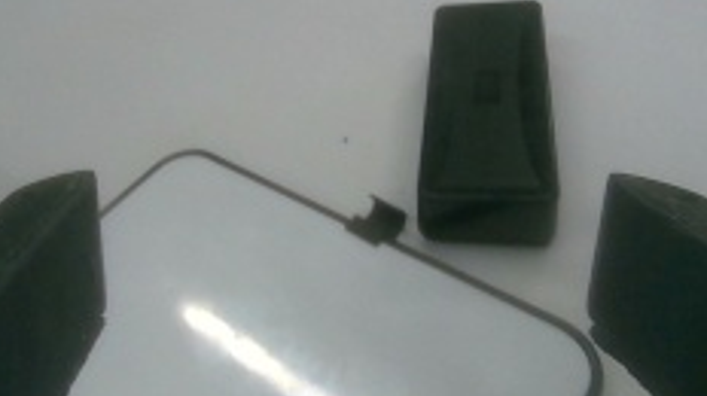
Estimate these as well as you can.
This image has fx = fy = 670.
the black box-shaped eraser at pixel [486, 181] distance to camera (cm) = 24.1
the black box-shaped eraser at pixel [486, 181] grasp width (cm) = 4.7
